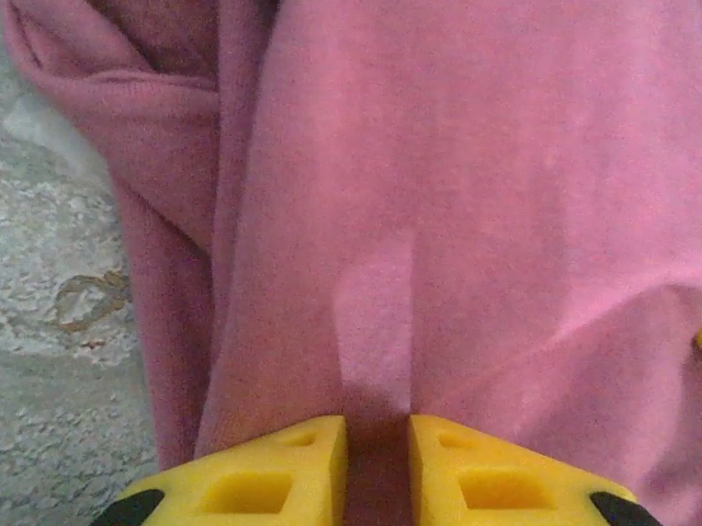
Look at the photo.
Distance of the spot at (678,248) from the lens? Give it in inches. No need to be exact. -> about 5 in
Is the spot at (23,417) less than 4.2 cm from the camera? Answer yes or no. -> no
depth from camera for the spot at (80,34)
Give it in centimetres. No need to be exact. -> about 8 cm
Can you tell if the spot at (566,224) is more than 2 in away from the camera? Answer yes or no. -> yes
